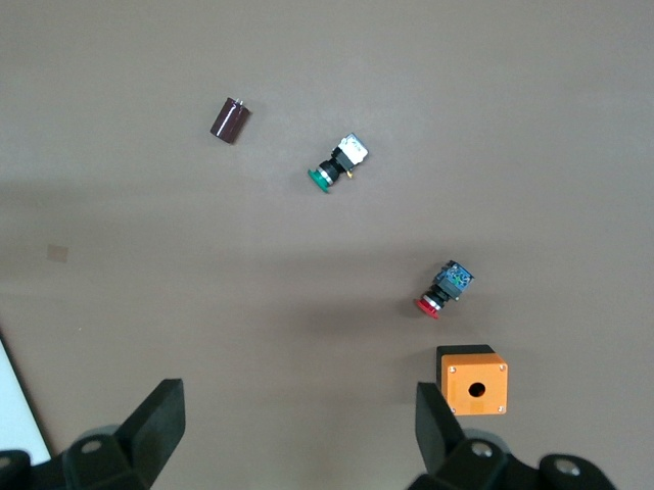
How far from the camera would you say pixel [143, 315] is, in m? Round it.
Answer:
0.58 meters
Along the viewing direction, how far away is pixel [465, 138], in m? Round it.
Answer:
0.52 meters
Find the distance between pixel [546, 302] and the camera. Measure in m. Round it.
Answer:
0.55 meters
